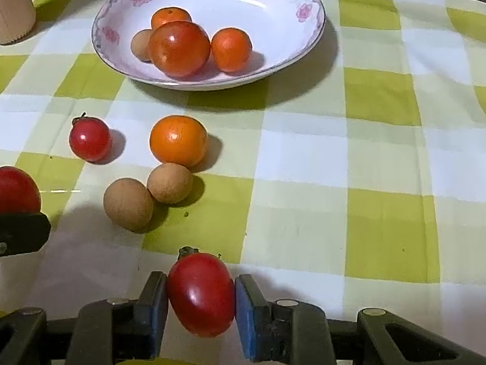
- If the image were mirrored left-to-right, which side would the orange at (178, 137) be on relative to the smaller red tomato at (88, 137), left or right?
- left
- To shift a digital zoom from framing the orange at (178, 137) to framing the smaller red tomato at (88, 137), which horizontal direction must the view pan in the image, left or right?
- left
